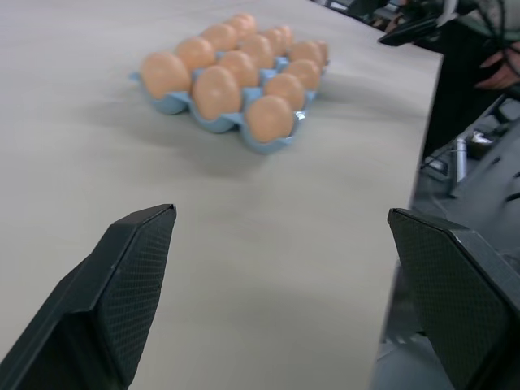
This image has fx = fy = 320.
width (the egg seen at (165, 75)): 0.035 m
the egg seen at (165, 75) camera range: 0.244 m
